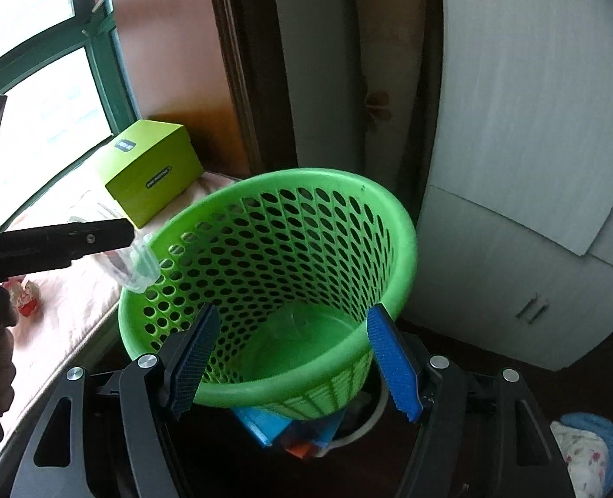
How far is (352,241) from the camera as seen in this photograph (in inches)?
12.25

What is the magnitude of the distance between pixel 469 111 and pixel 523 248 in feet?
0.90

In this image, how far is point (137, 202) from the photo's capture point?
307 mm

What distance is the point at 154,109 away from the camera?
373 mm

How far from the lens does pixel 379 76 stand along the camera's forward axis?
1.410 feet

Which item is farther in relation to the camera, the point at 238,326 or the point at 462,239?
the point at 462,239

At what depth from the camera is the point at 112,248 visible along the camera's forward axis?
130 mm

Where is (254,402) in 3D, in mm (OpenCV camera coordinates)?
(-26, 81, 123)

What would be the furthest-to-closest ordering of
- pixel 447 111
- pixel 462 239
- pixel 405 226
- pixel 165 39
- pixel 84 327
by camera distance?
pixel 462 239 → pixel 447 111 → pixel 165 39 → pixel 84 327 → pixel 405 226

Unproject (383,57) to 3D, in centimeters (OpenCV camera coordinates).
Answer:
(15.0, -35.8, 39.7)

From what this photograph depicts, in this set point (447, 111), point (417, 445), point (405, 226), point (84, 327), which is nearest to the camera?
point (417, 445)

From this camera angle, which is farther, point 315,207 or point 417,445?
point 315,207

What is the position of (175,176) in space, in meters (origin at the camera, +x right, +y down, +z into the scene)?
(-0.186, -0.103, 0.339)

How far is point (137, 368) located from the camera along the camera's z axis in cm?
6.6

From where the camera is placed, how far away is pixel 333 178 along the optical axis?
0.28 metres

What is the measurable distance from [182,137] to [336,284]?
0.996 feet

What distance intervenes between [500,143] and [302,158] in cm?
32.6

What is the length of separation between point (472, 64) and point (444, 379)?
0.40 meters

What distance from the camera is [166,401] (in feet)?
0.20

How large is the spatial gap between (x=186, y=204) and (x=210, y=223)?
0.06m

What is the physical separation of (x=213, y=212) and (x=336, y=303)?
0.743ft

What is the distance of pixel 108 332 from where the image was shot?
0.751ft
